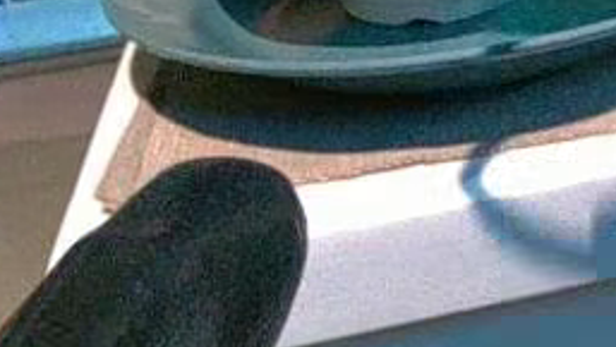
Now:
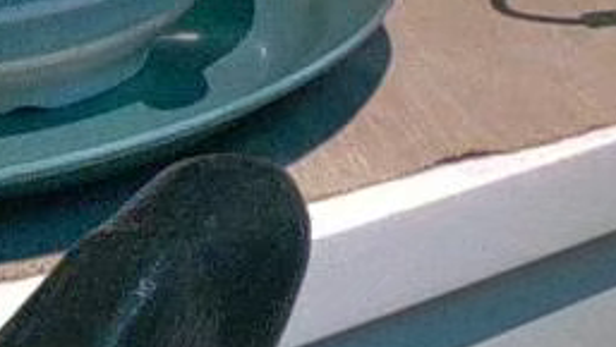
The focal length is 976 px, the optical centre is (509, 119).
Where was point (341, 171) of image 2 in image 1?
out of view
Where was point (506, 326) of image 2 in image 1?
out of view
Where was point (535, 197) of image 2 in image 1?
out of view
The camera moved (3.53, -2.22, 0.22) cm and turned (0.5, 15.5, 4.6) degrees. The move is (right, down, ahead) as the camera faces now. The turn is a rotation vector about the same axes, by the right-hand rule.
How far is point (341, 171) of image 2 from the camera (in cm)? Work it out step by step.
Match in image 1: out of view, so can't triangulate
Depth ≈ 29.5 cm
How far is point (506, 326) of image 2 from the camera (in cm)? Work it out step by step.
Match in image 1: out of view, so can't triangulate
Depth ≈ 34.4 cm
